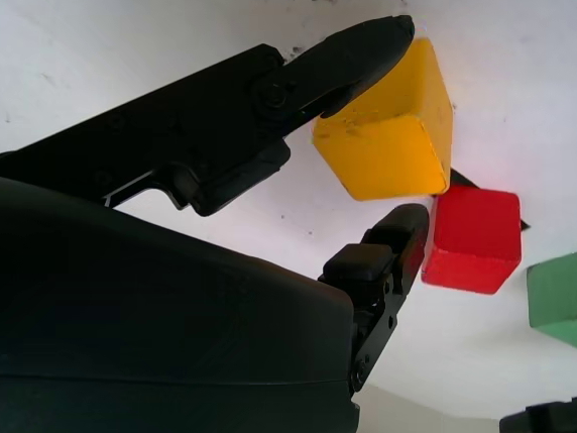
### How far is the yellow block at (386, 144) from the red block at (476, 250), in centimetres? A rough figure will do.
10

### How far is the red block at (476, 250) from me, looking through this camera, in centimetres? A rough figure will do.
22

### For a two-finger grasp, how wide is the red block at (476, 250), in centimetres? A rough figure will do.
5

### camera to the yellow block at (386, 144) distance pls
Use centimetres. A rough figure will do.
16

